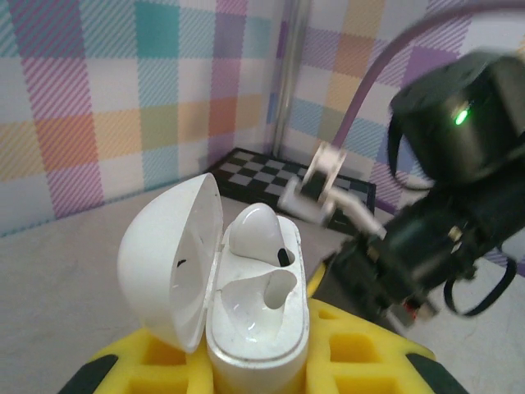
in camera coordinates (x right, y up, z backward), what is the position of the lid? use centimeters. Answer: (-1.5, -0.8, -5.6)
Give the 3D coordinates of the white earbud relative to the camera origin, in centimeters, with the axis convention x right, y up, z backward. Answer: (0.0, -0.9, -7.8)
